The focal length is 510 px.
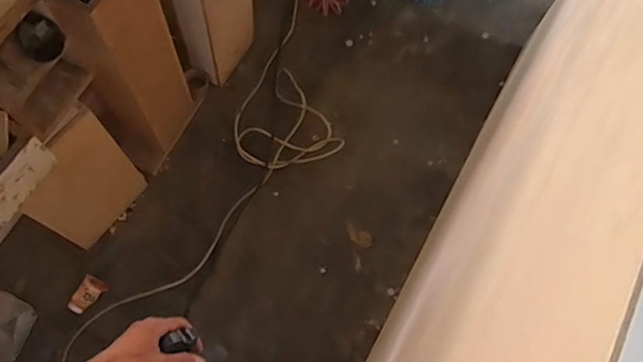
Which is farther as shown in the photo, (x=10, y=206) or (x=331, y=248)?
(x=331, y=248)

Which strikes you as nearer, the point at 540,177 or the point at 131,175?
the point at 540,177

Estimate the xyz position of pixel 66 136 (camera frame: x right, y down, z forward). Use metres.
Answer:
(-0.553, -0.097, 1.080)

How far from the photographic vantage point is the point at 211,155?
1.51 m

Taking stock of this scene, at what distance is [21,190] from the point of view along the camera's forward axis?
2.977ft

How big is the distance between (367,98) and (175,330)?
116.7 centimetres

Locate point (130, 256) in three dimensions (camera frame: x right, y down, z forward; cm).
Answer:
(-54.4, 21.3, 143.3)

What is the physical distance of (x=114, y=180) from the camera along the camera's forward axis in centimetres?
133.7

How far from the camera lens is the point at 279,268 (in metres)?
1.46

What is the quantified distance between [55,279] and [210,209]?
458 mm

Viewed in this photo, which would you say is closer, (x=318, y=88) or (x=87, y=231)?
(x=87, y=231)

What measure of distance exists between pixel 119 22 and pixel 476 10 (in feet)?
3.83

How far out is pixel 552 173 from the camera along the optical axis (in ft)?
1.97

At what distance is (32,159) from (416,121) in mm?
1106

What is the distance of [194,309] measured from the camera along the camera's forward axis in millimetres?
1402

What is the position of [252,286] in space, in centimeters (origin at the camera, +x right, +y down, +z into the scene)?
(-19.6, 29.9, 144.3)

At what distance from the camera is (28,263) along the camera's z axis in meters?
1.34

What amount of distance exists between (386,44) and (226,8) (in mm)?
571

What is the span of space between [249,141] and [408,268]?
1.909 feet

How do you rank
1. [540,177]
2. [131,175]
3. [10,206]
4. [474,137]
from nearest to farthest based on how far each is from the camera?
[540,177] → [10,206] → [131,175] → [474,137]

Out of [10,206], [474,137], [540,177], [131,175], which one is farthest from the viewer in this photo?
[474,137]

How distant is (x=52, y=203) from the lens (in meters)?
1.21

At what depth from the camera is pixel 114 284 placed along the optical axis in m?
1.40
